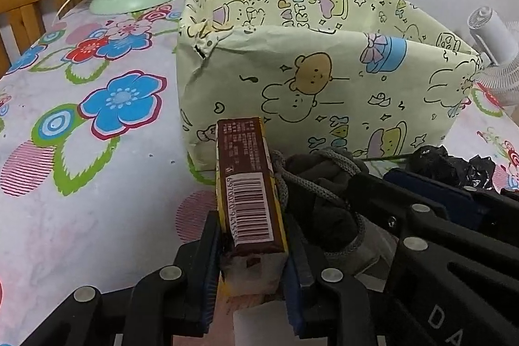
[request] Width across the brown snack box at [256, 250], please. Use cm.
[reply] 2.1 centimetres
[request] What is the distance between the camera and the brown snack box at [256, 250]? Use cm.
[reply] 8.4 centimetres
